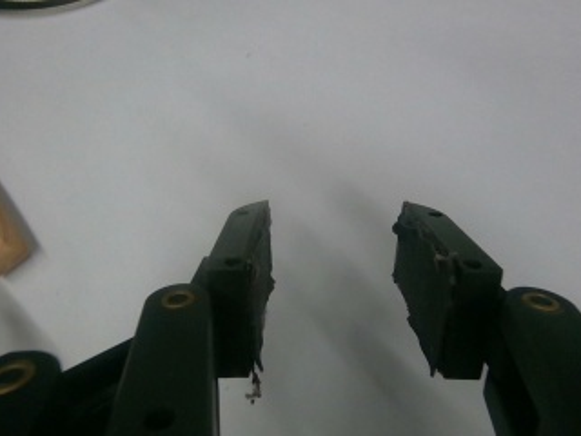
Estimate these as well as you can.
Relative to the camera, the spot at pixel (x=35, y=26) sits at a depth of 20.0cm.
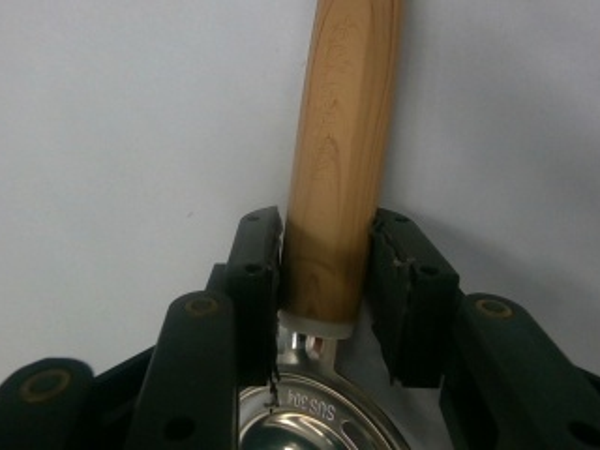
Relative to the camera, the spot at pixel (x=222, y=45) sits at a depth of 12.0cm.
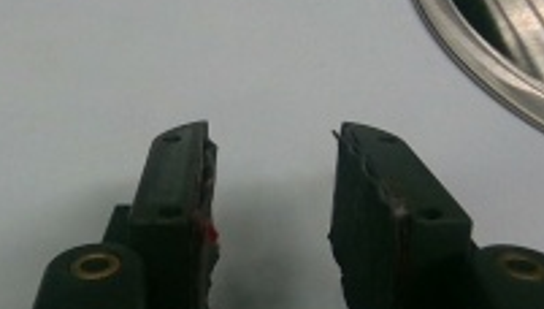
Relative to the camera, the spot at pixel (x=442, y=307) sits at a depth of 7.7cm.
